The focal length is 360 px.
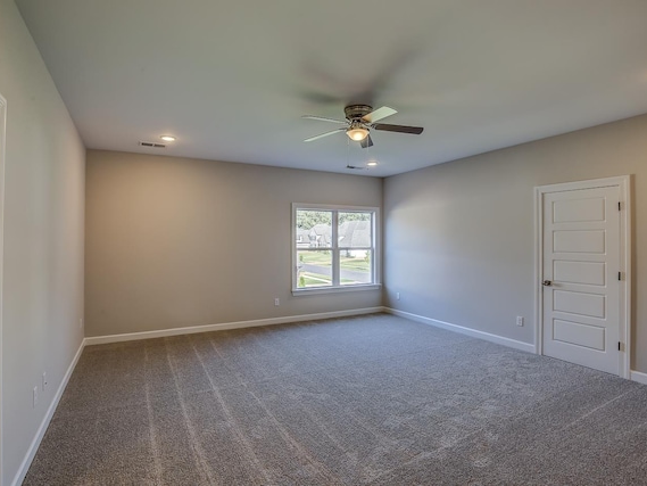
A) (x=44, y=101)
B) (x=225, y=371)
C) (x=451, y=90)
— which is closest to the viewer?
(x=44, y=101)

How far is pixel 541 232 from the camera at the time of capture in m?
4.61

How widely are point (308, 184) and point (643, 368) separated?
499cm

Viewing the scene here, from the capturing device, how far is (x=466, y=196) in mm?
5594

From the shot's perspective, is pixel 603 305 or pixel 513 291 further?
pixel 513 291

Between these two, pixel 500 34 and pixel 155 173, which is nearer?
pixel 500 34

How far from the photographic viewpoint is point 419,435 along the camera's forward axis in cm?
269

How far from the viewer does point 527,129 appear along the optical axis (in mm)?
4194

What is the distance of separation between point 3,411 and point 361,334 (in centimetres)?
435

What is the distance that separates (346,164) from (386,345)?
9.66 feet

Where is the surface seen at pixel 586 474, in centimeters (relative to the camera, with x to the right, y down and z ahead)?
(161, 142, 227)

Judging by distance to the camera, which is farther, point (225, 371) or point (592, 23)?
point (225, 371)

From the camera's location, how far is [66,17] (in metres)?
2.08

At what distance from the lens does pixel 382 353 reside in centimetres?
464

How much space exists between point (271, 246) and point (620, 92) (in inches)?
186

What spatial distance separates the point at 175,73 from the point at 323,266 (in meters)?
4.48

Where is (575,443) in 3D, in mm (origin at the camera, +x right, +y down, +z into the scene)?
(1782, 1414, 2608)

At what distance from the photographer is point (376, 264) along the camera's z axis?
7223 millimetres

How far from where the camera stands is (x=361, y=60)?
260 centimetres

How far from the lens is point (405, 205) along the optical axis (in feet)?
22.1

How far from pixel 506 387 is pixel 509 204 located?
250 centimetres

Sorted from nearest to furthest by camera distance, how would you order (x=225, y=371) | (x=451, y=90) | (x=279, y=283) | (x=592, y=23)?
(x=592, y=23) < (x=451, y=90) < (x=225, y=371) < (x=279, y=283)

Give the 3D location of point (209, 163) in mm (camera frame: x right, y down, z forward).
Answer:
(-1780, -1243, 5669)
